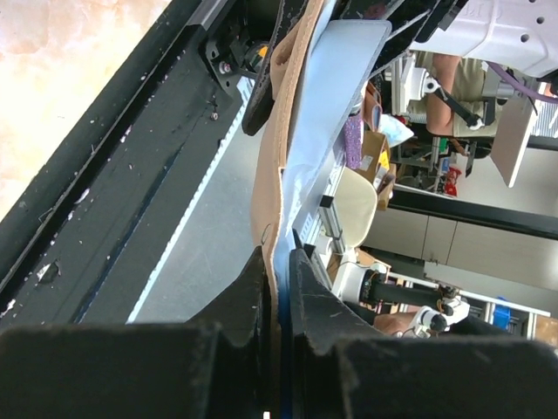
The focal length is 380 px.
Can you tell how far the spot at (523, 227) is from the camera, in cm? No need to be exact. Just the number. 412
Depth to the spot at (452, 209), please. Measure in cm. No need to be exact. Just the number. 440
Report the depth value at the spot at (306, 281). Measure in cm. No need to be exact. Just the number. 10
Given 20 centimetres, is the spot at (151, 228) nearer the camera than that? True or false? False
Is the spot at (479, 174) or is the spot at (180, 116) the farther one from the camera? spot at (479, 174)
